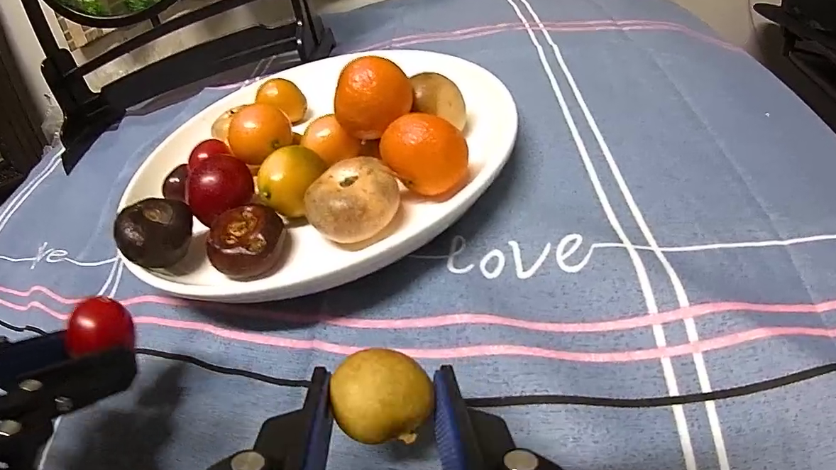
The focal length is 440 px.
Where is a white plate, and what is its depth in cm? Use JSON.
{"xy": [409, 233], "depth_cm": 16.6}
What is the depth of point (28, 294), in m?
0.262
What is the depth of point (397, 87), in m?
0.206
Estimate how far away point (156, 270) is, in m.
0.205
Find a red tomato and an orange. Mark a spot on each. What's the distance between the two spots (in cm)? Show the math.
Red tomato: pixel (101, 323), depth ≈ 13.7 cm
Orange: pixel (421, 147), depth ≈ 19.6 cm
Difference in the image plane ≈ 14.4 cm
Depth difference = 19.6 − 13.7 = 5.9 cm
Distance = √(difference in the image plane² + depth difference²) = √(14.4² + 5.9²) = 15.6 cm
